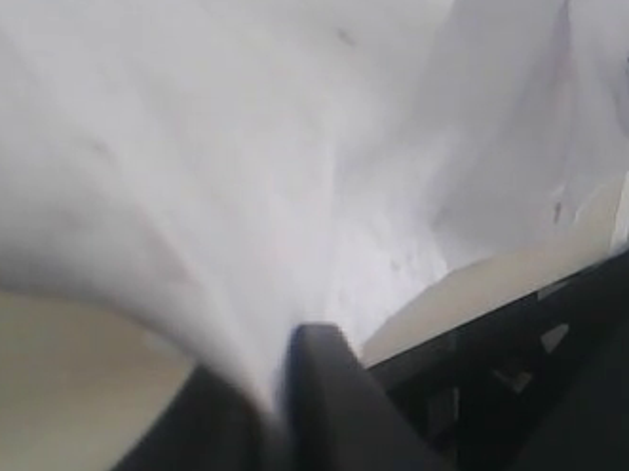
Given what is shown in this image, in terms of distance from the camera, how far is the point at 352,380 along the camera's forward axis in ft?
0.359

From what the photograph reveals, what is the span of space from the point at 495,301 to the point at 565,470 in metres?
0.128

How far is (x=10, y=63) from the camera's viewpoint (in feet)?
0.733

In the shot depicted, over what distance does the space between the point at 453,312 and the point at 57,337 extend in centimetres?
17.2

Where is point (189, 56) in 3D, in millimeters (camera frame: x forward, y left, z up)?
(254, 35, 49)

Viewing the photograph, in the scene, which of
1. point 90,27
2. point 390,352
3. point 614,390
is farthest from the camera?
point 614,390

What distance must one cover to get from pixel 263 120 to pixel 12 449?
11.2 cm

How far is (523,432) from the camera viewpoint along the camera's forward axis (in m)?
0.455

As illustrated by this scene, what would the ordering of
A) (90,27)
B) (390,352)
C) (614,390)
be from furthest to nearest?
(614,390) → (390,352) → (90,27)

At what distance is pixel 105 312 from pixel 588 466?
302mm

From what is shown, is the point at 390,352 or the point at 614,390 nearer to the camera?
the point at 390,352

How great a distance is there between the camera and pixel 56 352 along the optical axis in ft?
0.825

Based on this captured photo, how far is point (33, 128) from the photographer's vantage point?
22.6cm

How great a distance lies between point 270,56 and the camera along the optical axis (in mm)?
272

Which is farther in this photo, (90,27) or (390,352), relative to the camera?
(390,352)

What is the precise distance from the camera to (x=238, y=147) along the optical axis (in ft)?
0.871

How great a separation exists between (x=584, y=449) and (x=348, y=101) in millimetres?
258

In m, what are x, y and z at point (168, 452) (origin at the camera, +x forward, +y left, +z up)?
(0.095, 0.015, -0.022)

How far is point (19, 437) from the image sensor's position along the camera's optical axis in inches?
9.69

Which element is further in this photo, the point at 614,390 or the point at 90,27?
the point at 614,390

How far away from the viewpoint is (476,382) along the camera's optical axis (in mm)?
409

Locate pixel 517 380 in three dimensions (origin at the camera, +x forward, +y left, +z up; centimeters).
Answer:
(43.0, -9.2, -6.6)

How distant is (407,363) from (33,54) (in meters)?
0.192
